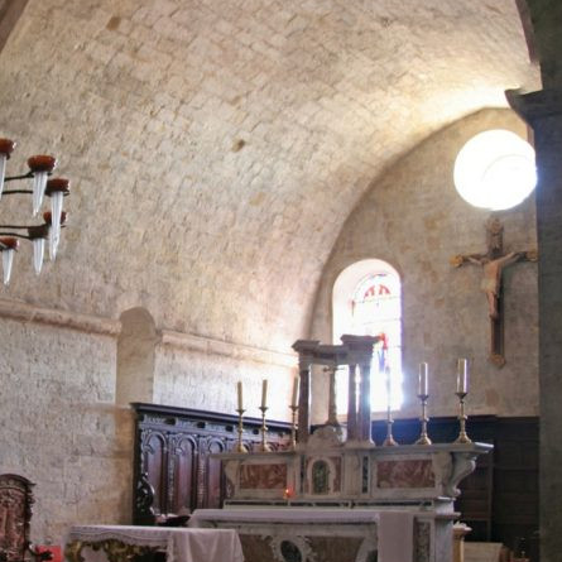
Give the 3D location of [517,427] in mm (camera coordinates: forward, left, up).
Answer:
(15142, -3307, -2052)

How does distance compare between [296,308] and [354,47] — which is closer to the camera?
[354,47]

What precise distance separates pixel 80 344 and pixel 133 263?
1439mm

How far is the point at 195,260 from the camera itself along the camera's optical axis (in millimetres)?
15850

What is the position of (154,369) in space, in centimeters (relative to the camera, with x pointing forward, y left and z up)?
(1526, 180, -126)

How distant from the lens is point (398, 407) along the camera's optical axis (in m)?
16.8

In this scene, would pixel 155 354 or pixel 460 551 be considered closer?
pixel 460 551

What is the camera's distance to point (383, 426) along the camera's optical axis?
16640mm

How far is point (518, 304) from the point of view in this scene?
15.8 m

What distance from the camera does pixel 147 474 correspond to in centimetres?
1489

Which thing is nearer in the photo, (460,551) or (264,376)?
(460,551)

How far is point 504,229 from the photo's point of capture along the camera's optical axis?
53.1ft

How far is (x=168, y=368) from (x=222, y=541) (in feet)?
21.2

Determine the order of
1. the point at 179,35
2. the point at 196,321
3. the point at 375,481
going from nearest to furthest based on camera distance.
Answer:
1. the point at 375,481
2. the point at 179,35
3. the point at 196,321

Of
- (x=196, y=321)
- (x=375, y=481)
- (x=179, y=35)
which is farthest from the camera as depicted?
(x=196, y=321)

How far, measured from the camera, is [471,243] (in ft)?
54.3

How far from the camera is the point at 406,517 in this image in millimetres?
9753

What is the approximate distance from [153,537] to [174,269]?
695cm

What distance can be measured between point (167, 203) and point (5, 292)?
2758 millimetres

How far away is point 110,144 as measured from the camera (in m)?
14.0

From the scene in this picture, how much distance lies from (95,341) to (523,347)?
6127 mm

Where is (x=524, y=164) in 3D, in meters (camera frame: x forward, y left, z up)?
(16.51, -3.73, 1.78)

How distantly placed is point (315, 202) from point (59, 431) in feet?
18.7
